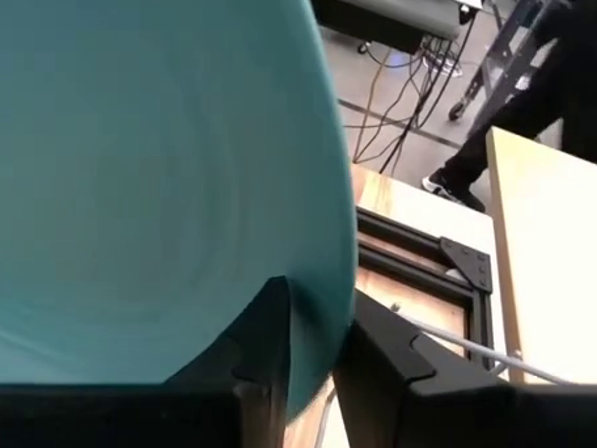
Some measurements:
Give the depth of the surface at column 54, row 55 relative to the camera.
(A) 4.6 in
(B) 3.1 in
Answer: (A) 4.6 in
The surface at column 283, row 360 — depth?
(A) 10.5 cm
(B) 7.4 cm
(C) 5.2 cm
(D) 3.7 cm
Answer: (B) 7.4 cm
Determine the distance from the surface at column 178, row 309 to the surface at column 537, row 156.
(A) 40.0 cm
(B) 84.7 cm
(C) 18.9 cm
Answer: (B) 84.7 cm
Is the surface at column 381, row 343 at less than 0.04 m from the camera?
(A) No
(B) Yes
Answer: (A) No
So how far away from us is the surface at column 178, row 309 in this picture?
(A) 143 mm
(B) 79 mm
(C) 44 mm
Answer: (A) 143 mm
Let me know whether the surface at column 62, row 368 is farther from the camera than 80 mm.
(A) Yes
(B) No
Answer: (A) Yes
